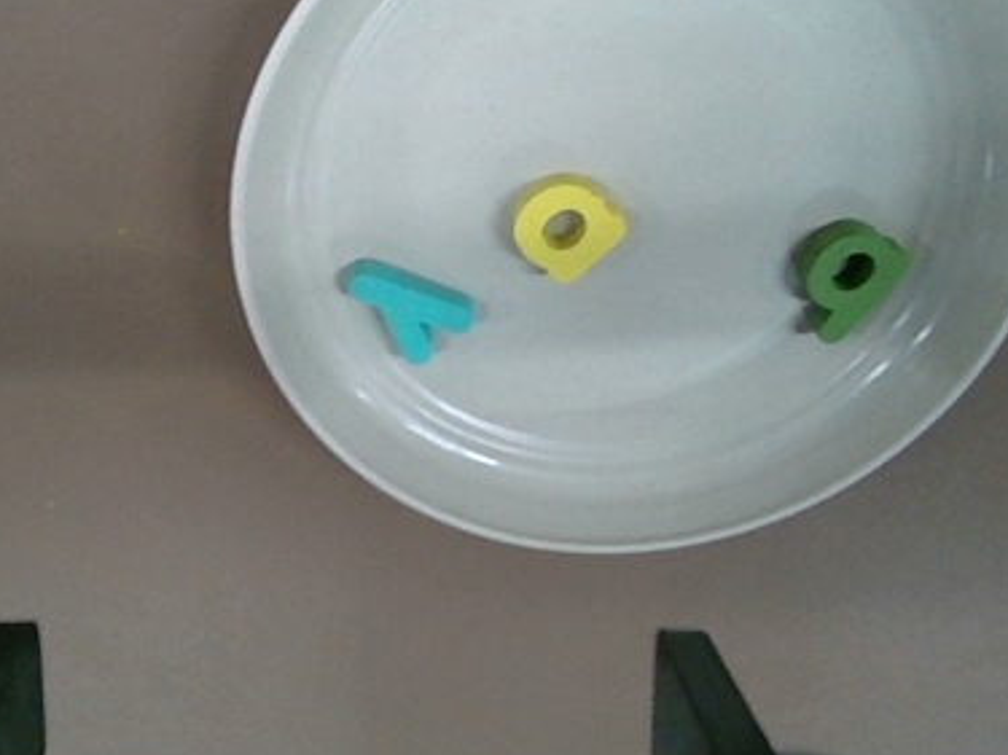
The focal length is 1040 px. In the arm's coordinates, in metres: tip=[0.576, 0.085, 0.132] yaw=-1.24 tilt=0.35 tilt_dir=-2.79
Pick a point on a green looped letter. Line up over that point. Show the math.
Green looped letter: pixel (850, 275)
Going straight down, the gripper lands at: (375, 289)
Error right in the picture ≈ 0.127 m
Error up in the picture ≈ 0.000 m
Picture right, in the arm's axes = (cos(yaw), sin(yaw)) = (cos(-1.24), sin(-1.24)) = (0.325, -0.946)
Picture up, in the arm's axes = (-sin(yaw), cos(yaw)) = (0.946, 0.325)
Move = error right × picture right + error up × picture up = 0.127 × (0.325, -0.946) + 0.000 × (0.946, 0.325) = (0.041, -0.120) m
Goal = tip + move = (0.576, 0.085) + (0.041, -0.120) = (0.617, -0.035) m
Length of the move = √(0.041² + (-0.120)²) = 0.127 m
Already lined up (within 0.02 m)? 0.127 ≥ 0.02, so no
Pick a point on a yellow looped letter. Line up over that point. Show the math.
Yellow looped letter: pixel (571, 224)
Going straight down, the gripper lands at: (375, 289)
Error right in the picture ≈ 0.052 m
Error up in the picture ≈ 0.015 m
Picture right, in the arm's axes = (cos(yaw), sin(yaw)) = (cos(-1.24), sin(-1.24)) = (0.325, -0.946)
Picture up, in the arm's axes = (-sin(yaw), cos(yaw)) = (0.946, 0.325)
Move = error right × picture right + error up × picture up = 0.052 × (0.325, -0.946) + 0.015 × (0.946, 0.325) = (0.031, -0.044) m
Goal = tip + move = (0.576, 0.085) + (0.031, -0.044) = (0.607, 0.041) m
Length of the move = √(0.031² + (-0.044)²) = 0.054 m
Already lined up (within 0.02 m)? 0.054 ≥ 0.02, so no
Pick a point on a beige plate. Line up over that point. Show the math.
Beige plate: pixel (366, 55)
Going straight down, the gripper lands at: (375, 289)
Error right in the picture ≈ 0.000 m
Error up in the picture ≈ 0.062 m
Picture right, in the arm's axes = (cos(yaw), sin(yaw)) = (cos(-1.24), sin(-1.24)) = (0.325, -0.946)
Picture up, in the arm's axes = (-sin(yaw), cos(yaw)) = (0.946, 0.325)
Move = error right × picture right + error up × picture up = 0.000 × (0.325, -0.946) + 0.062 × (0.946, 0.325) = (0.059, 0.020) m
Goal = tip + move = (0.576, 0.085) + (0.059, 0.020) = (0.635, 0.105) m
Length of the move = √(0.059² + 0.020²) = 0.062 m
Already lined up (within 0.02 m)? 0.062 ≥ 0.02, so no
